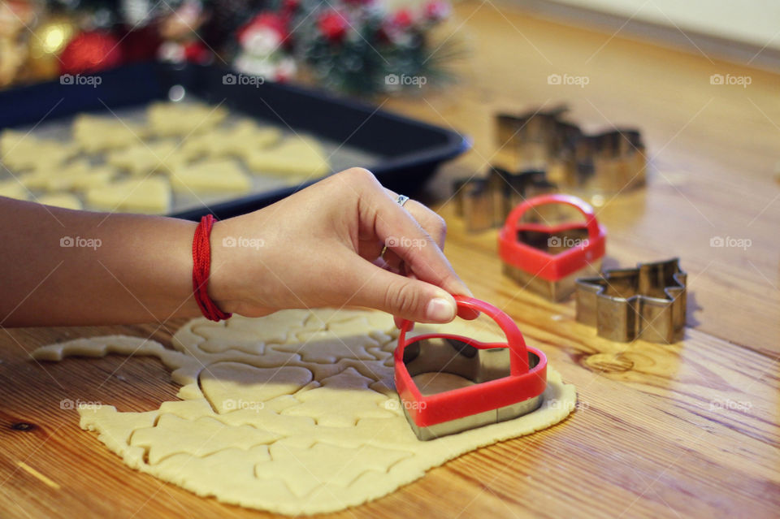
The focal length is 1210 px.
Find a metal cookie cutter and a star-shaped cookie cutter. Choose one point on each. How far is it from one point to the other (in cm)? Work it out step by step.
Metal cookie cutter: pixel (481, 369), depth: about 59.4 cm
Star-shaped cookie cutter: pixel (635, 302), depth: about 62.5 cm
Gap in the image plane: about 8.8 cm
Depth gap = 62.5 - 59.4 = 3.1 cm
Straight-line distance = sqrt(gap in the image plane^2 + depth gap^2) = sqrt(8.8^2 + 3.1^2) = 9.3 cm
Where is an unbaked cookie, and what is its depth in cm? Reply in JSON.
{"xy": [132, 196], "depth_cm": 80.9}
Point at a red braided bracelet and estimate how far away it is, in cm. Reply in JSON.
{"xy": [204, 270], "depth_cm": 58.6}
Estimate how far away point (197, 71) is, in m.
0.981
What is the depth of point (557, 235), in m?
0.705
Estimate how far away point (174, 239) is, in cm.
59.5
